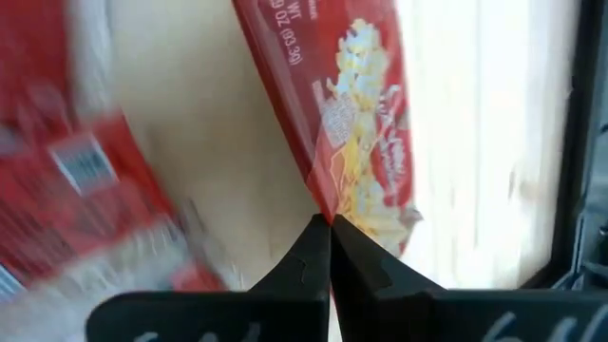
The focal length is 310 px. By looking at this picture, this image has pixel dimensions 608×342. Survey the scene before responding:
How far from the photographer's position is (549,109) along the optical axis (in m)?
0.296

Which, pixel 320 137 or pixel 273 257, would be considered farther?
pixel 273 257

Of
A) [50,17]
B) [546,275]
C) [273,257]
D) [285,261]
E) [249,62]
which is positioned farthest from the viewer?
[546,275]

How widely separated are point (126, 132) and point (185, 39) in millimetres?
46

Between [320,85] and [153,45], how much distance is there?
7.0cm

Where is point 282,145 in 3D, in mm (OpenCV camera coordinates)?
(-10, -13, 162)

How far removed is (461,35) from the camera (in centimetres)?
21.2

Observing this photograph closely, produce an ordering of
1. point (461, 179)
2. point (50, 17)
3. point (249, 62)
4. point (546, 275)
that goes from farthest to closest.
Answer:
point (546, 275) > point (461, 179) > point (249, 62) > point (50, 17)

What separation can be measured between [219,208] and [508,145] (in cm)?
26.0

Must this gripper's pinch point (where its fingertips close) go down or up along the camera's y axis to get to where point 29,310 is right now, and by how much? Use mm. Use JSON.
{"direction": "down", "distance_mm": 29}

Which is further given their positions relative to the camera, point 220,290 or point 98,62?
point 220,290

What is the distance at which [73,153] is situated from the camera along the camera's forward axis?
0.340 ft

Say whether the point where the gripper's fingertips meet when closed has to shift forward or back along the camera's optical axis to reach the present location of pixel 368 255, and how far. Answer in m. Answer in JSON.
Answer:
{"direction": "back", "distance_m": 0.036}

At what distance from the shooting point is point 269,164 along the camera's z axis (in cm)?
16.0

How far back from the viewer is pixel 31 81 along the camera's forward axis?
10.0 centimetres

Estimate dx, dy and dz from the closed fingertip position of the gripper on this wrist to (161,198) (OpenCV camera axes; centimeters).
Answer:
(-6.6, -0.8, 1.2)

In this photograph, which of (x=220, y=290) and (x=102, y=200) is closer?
(x=102, y=200)

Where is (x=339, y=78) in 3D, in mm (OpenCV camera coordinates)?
(14, -35, 116)

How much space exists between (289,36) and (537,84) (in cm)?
28.0

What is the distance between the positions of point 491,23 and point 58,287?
0.967ft

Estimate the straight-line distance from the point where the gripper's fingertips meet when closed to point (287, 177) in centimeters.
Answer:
6.3

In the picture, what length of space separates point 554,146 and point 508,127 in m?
0.095

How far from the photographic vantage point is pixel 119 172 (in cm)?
11.0

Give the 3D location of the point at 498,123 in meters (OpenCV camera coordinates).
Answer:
(0.165, -0.040, 0.259)

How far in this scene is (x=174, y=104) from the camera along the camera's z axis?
131mm

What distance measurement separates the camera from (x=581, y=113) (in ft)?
1.013

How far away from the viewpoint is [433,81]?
0.684ft
